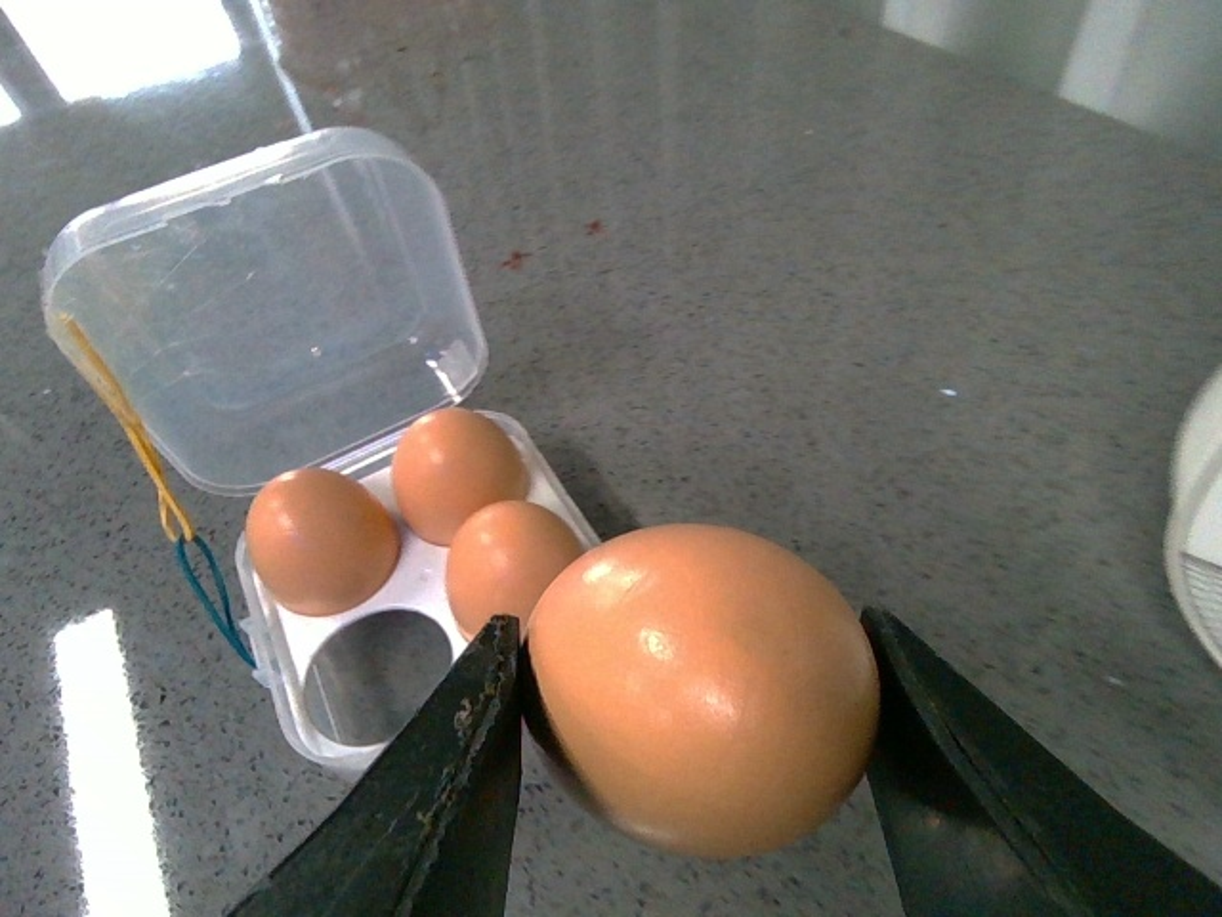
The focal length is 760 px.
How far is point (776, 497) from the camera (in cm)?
27.7
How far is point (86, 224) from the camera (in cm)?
17.9
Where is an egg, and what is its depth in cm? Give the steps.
Position in the image: (707, 673)
Opposite edges: (535, 690), (879, 690)
Size in pixels = 879 − 535 = 344 px
Physical size ≈ 3.9 cm
Distance from the camera = focal length × physical size / size in pixels = 760 × 3.9 / 344 = 8.6 cm
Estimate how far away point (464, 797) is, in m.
0.07
